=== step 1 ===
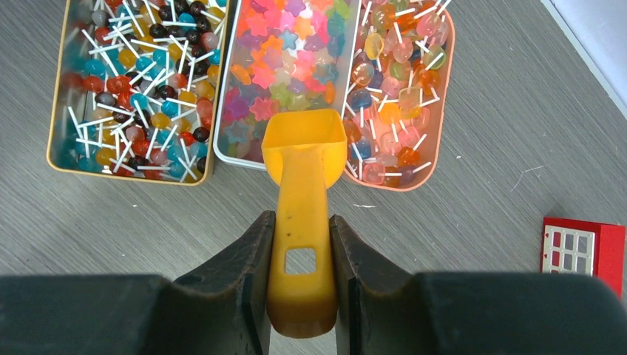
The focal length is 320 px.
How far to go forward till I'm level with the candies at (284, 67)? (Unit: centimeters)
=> About 19.9 cm
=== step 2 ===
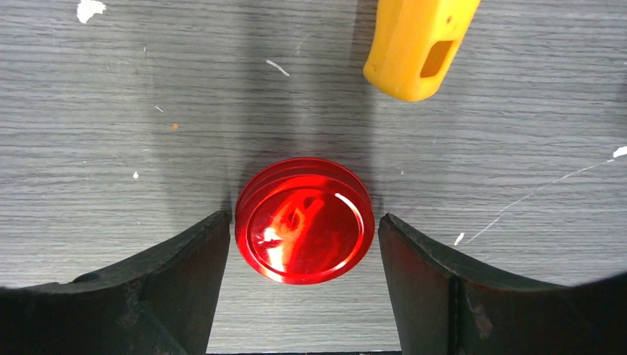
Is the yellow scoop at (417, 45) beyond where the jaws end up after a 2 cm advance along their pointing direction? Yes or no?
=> No
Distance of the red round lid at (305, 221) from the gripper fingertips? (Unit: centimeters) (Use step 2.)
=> About 1.6 cm
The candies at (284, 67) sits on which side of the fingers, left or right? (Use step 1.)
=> Left
